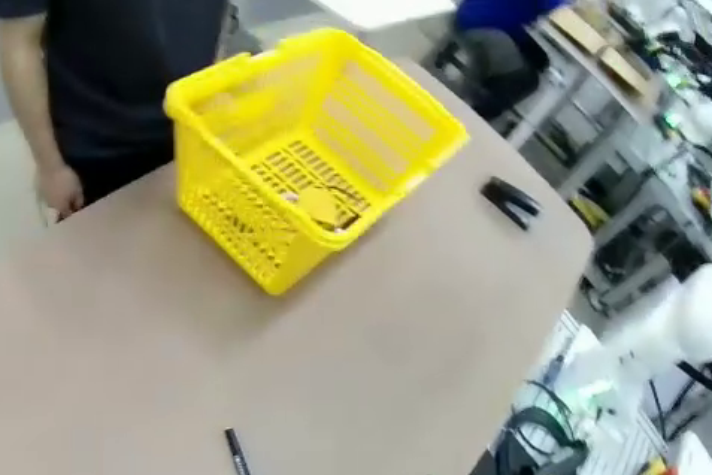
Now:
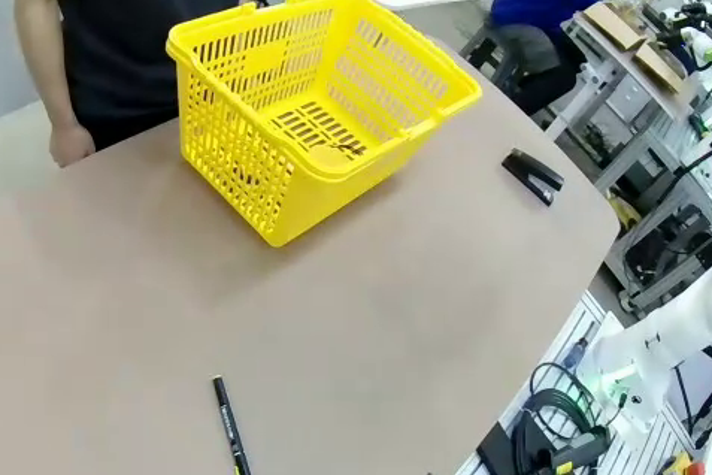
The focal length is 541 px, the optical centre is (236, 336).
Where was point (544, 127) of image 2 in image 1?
[510, 131]
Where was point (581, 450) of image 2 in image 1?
[561, 464]
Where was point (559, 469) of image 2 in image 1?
out of view
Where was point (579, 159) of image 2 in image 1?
[546, 161]
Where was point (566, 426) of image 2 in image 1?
[546, 441]
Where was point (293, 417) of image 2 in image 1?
[299, 461]
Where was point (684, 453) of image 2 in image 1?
[658, 458]
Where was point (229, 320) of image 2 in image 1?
[233, 371]
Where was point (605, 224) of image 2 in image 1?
[580, 246]
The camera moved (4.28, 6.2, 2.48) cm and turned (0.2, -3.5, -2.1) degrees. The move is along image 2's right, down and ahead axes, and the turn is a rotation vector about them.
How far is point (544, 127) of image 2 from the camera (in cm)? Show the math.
Same point in image 1: (510, 131)
Lens distortion: too large to triangulate
Depth by eye: about 253.2 cm
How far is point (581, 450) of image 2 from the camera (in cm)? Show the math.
Same point in image 1: (561, 464)
Lens distortion: too large to triangulate
Depth by eye: about 76.4 cm
